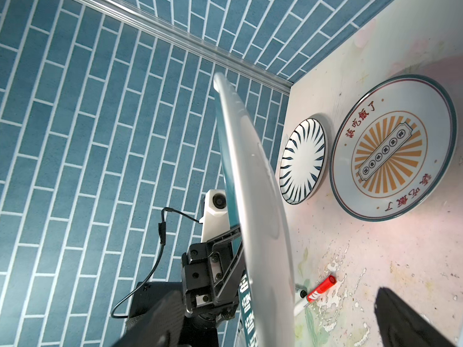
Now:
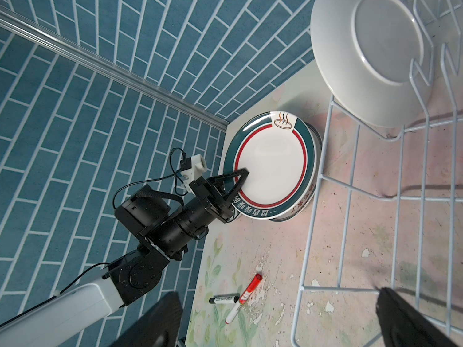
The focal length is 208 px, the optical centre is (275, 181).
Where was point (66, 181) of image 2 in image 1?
[141, 154]
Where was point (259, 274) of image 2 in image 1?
[332, 276]
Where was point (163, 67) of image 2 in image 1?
[221, 20]
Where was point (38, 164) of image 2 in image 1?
[118, 139]
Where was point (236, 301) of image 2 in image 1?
[303, 297]
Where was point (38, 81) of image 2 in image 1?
[110, 54]
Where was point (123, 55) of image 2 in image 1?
[180, 12]
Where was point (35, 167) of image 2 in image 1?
[117, 142]
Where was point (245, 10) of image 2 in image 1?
out of view
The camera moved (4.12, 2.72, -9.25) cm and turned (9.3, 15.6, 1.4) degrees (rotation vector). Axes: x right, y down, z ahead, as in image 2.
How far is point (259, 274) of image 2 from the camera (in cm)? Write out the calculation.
Same point in image 1: (332, 276)
Lens distortion: small, but non-square pixels can throw off triangulation
Depth: about 43.9 cm
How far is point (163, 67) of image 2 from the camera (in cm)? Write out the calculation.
Same point in image 1: (221, 20)
Lens distortion: small, but non-square pixels can throw off triangulation
Depth: about 62.5 cm
